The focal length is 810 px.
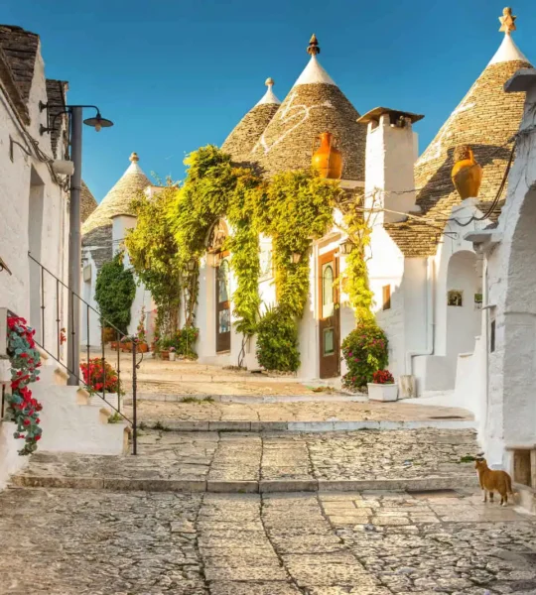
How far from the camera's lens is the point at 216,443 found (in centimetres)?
913

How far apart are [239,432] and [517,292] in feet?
13.0

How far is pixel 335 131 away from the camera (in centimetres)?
1886

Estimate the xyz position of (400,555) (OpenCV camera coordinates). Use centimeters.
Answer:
(84, 164, 514)

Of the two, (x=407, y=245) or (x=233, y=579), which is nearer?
(x=233, y=579)

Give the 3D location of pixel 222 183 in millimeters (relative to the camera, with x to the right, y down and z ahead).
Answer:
(-1022, -2571, 18359)

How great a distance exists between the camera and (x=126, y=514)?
6.23 metres

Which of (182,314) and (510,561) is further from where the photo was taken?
(182,314)

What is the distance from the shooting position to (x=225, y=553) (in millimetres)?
5121

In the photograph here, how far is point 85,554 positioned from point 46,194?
227 inches

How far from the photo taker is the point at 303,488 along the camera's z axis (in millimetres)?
7320

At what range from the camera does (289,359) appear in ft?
54.1

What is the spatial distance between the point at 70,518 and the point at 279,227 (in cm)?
1085

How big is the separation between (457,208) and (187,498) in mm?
7932

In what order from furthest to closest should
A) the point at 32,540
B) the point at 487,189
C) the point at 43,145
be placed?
the point at 487,189 → the point at 43,145 → the point at 32,540

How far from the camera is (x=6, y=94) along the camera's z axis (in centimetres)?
713

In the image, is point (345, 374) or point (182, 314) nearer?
point (345, 374)

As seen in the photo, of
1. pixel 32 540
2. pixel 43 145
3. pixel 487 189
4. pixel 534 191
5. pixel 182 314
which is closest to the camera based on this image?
pixel 32 540

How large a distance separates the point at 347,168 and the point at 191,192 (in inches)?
158

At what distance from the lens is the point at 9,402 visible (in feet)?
21.9

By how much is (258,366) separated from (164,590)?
12.9 metres

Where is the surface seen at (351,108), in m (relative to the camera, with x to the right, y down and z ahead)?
(2.07, -4.68, 20.08)

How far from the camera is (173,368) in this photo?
57.1ft
